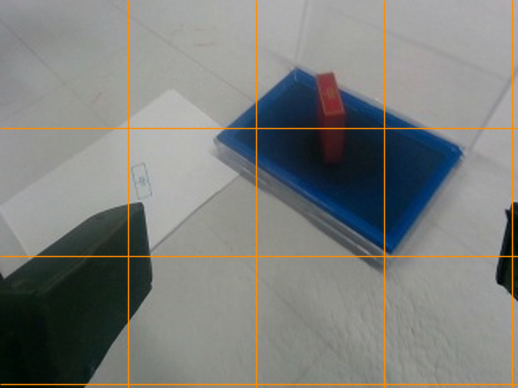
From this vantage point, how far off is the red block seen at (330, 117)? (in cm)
Around 17.7 cm.
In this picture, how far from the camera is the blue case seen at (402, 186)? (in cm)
Approximately 19.6 cm.
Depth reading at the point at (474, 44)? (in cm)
It's 26.8 cm away.
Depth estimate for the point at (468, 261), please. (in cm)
Close to 18.3 cm.
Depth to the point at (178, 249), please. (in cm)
Roughly 21.6 cm.
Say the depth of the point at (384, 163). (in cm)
20.6 cm.
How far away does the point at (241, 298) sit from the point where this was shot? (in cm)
Its depth is about 19.4 cm.
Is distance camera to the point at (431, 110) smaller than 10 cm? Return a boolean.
false
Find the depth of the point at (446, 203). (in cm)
Depth: 20.3 cm.
